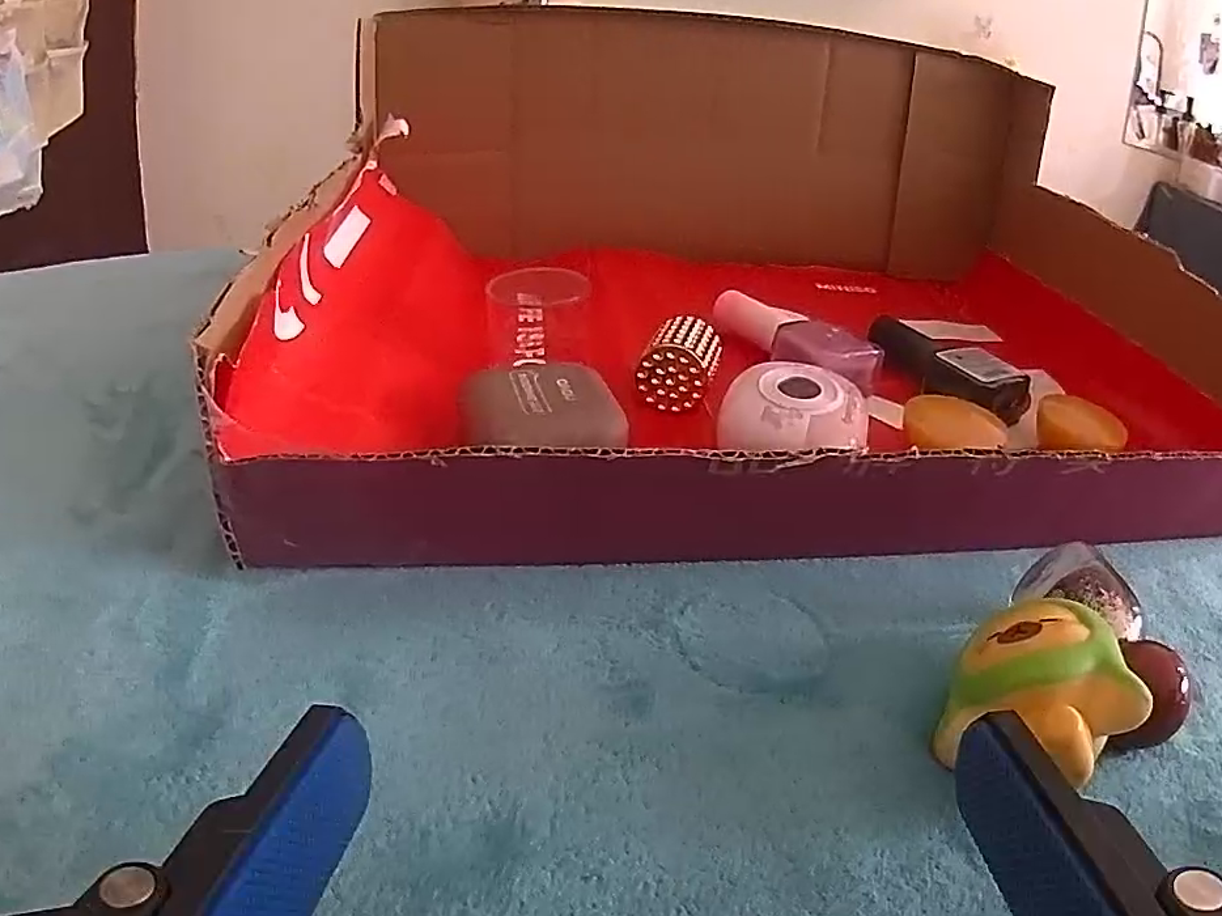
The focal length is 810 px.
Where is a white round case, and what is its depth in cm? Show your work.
Pixel: (790, 410)
Opposite edges: (718, 405), (865, 405)
Size in the image = 865 − 718 = 147 px
Real size ≈ 4.5 cm
Depth = focal length × real size ÷ size in the image = 810 × 4.5 ÷ 147 = 24.8 cm
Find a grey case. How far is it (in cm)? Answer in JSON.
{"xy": [544, 410], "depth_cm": 23.4}
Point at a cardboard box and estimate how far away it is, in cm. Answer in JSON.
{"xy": [745, 528], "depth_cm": 20.4}
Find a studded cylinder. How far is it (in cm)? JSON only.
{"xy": [675, 364], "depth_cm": 26.5}
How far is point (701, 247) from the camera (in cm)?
42.3
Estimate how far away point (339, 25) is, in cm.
103.9
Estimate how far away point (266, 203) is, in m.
1.19
